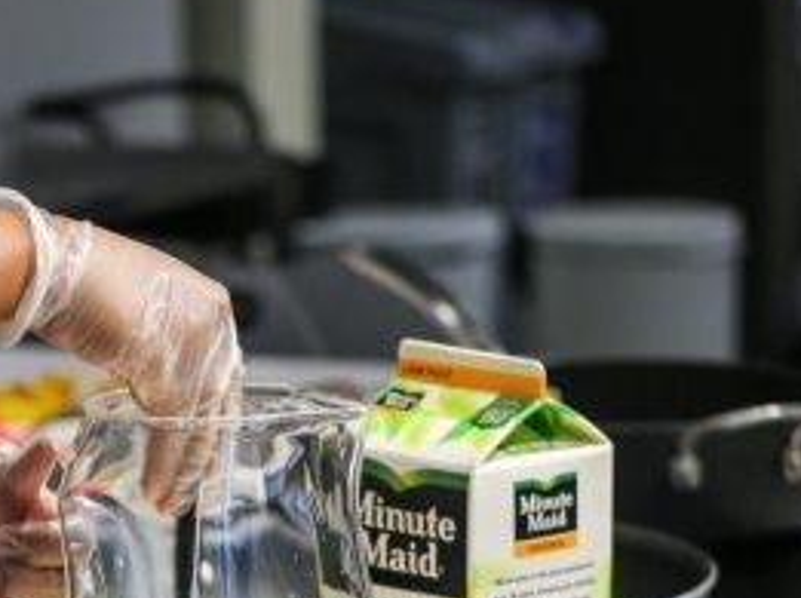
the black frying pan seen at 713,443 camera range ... 2.40 m.
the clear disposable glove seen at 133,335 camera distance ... 1.82 m.
